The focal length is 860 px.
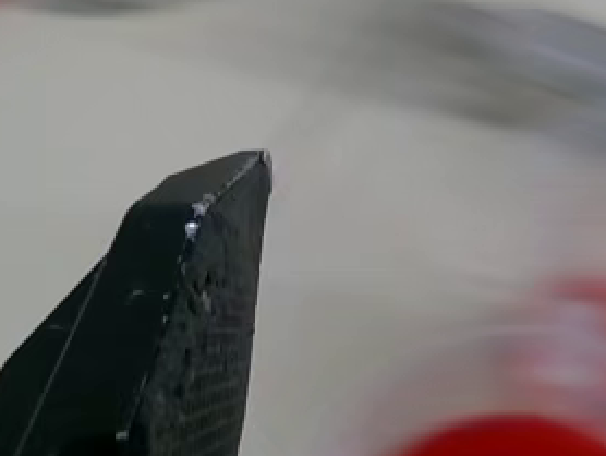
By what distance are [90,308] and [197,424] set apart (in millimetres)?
13

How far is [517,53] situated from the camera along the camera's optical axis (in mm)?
442

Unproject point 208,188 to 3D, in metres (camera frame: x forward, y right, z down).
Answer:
(0.083, -0.009, -0.004)

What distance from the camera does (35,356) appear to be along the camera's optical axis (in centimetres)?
6.8

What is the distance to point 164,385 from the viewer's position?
0.07m

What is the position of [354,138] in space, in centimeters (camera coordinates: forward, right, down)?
(41.1, 2.5, -4.3)

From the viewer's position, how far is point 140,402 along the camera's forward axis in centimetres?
6.4

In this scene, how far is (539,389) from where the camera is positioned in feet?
0.95

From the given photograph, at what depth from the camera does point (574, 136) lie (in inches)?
15.42

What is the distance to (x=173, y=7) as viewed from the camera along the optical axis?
0.52 m

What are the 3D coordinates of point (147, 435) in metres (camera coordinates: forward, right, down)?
(0.064, -0.011, 0.014)

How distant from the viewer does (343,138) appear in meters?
0.41

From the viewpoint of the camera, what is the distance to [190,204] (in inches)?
3.10
